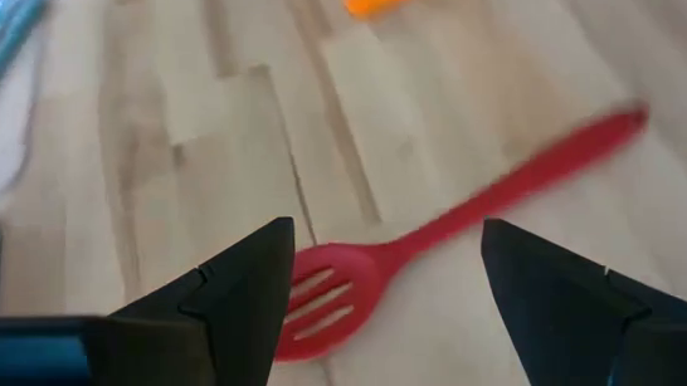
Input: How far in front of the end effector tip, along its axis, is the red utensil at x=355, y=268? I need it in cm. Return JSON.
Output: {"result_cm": 10.2}
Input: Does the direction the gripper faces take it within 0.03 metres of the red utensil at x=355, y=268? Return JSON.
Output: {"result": false}
